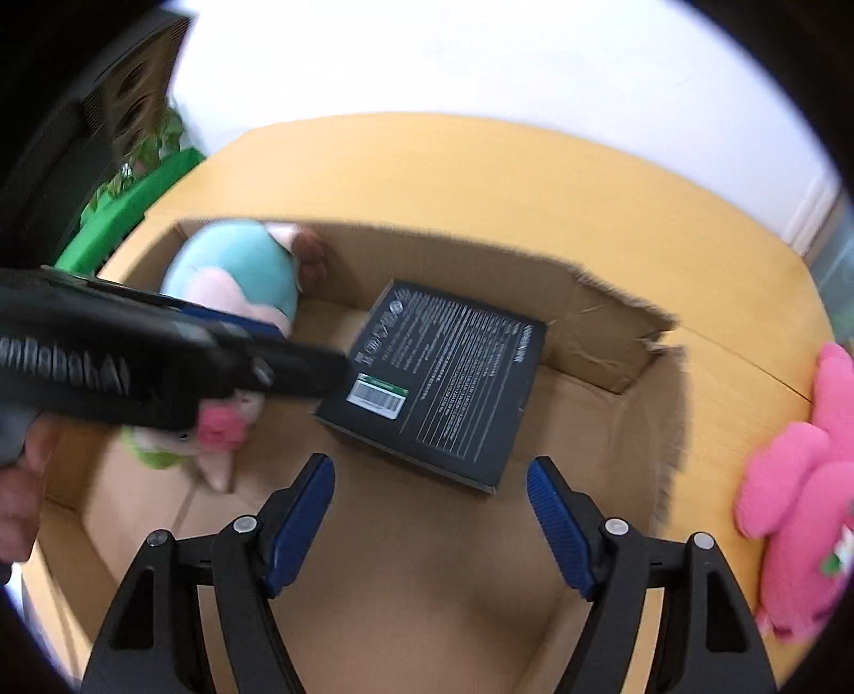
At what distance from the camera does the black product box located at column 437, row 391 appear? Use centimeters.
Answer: Somewhere near 18.4cm.
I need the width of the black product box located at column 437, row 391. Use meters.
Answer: 0.109m, roughly.
